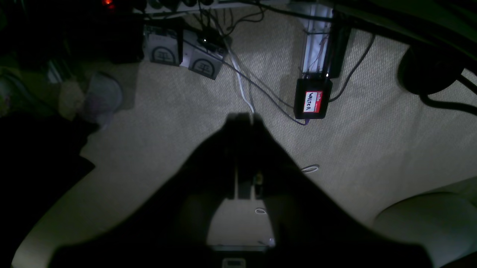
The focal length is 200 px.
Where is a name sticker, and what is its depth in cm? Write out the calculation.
Pixel: (312, 98)
Edge pixels: (311, 113), (314, 91)
Apparent span = √((314 − 311)² + (113 − 91)²) = 22 px
Actual span ≈ 7.2 cm
Distance = focal length × actual span / apparent span = 200 × 7.2 / 22 = 65.5 cm
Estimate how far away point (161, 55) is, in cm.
61.5
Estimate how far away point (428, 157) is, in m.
0.86
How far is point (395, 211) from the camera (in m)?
1.04
